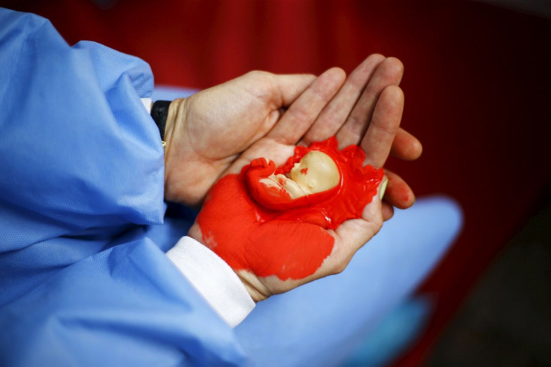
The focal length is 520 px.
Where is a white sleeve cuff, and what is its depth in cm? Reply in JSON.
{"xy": [212, 279], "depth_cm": 34.5}
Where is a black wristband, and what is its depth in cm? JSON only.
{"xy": [160, 115], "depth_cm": 39.5}
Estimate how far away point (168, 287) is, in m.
0.32
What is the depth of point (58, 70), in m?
0.32
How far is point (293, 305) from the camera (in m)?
0.41
